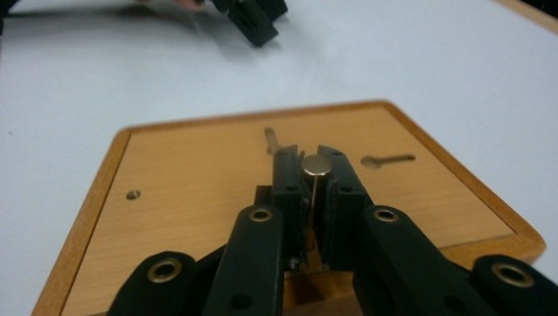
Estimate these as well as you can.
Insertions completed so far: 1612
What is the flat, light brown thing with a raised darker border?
A wooden board

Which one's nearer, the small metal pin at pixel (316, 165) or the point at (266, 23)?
The closer one is the small metal pin at pixel (316, 165).

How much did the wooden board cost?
I can't tell the board's price from a photo.

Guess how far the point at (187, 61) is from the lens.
Estimated at 9.4 in.

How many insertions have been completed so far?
So far, 1612 insertions have been completed.

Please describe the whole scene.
A black gripper holds a small metal peg upright above a wooden board with a raised rim. The board has a hole on the left and some slots further back, and it sits on a white surface. Part of another black device can be seen near the top of the photo.

